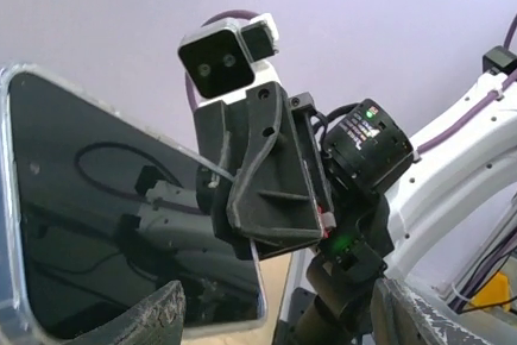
how much further does the gripper need to advance to be level with the phone seen at (92, 223)
0.5 cm

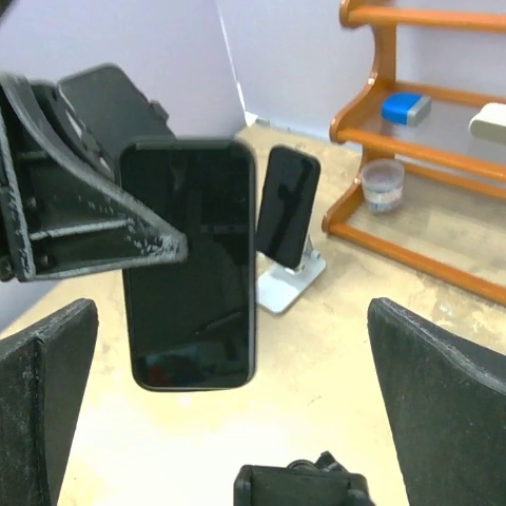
how much further does the gripper need to advance to be level with the black phone seen at (190, 176)
10.4 cm

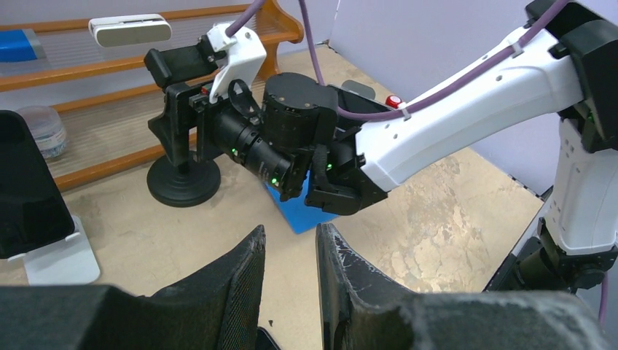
how much further does the gripper need to advance to be level with the black phone seen at (37, 222)
11.1 cm

